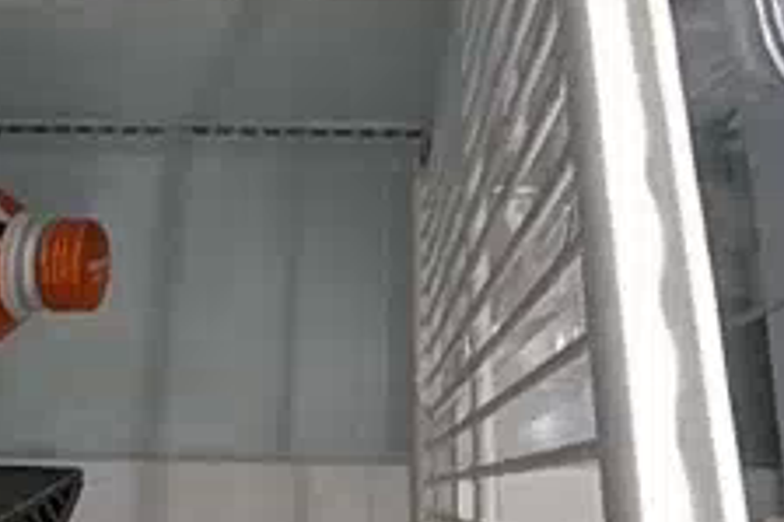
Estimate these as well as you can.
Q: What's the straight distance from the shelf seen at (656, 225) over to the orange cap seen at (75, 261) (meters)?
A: 0.246 m.
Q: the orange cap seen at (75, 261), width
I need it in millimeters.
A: 30 mm.
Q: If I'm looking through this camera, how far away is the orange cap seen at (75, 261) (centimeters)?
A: 29.4 cm.
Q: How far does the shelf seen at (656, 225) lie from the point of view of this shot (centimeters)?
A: 9.9 cm.
